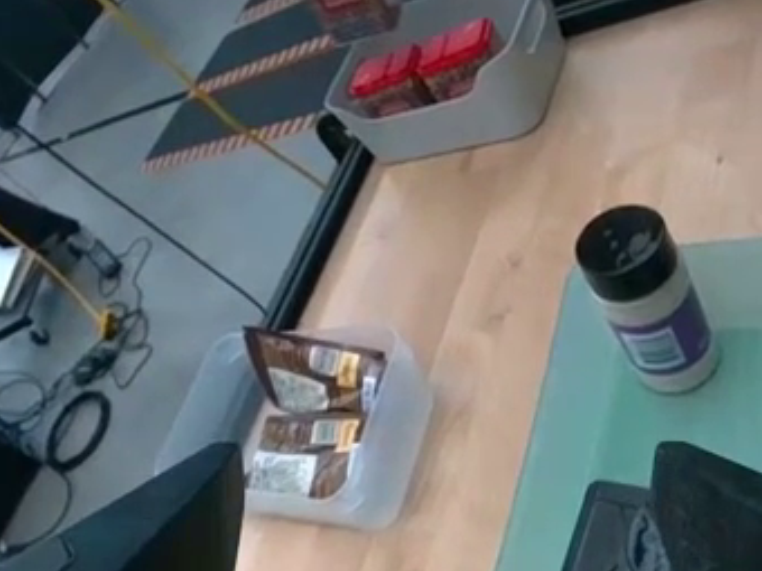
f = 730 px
axial distance tip to the dark lid at (626, 251)	9.5 in
the dark lid at (626, 251) offset left or right	right 4.2 in
